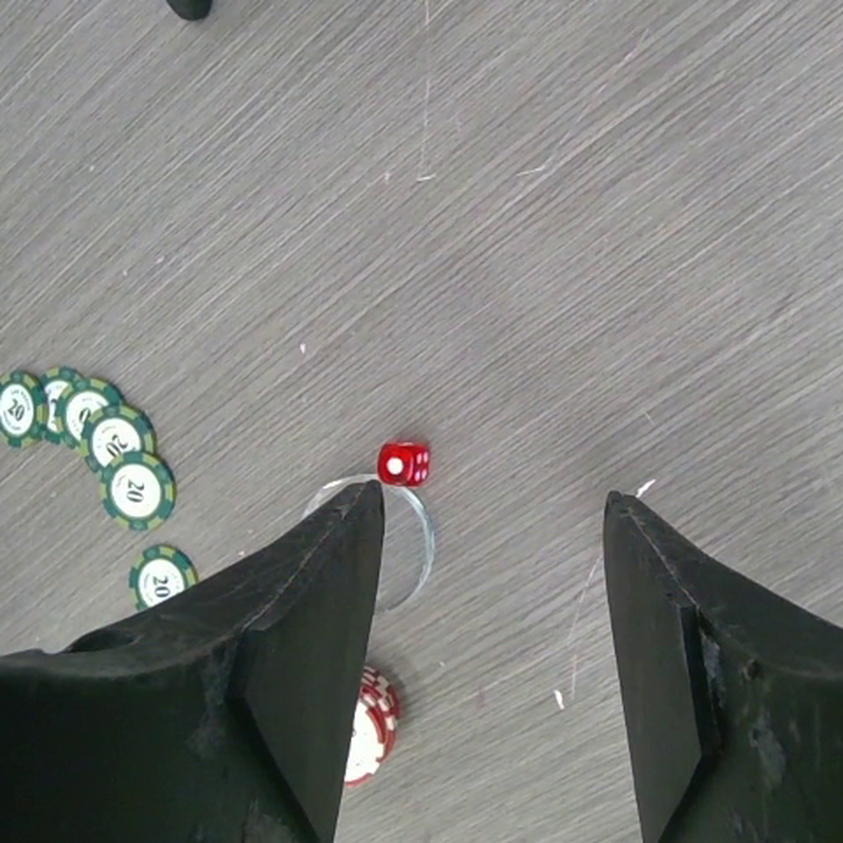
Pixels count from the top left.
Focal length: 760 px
Tell me the sideways distance I'd have to cover to line up with the green-rimmed chip at (139,490). (Unit: centimeters)
Just about 17.7 centimetres to the left.
How much do the fingers need to go left or right to get in line with the dice, in centimeters?
4.0 centimetres to the left to line up with the dice.
how far in front of the tool tip is the dice, along the approach
(Unit: centimeters)
Around 10.9 centimetres to go.
In gripper-forward terms, how far away is the green-rimmed chip at (139,490) from the tips, in centimeters?
The green-rimmed chip at (139,490): 12.9 centimetres.
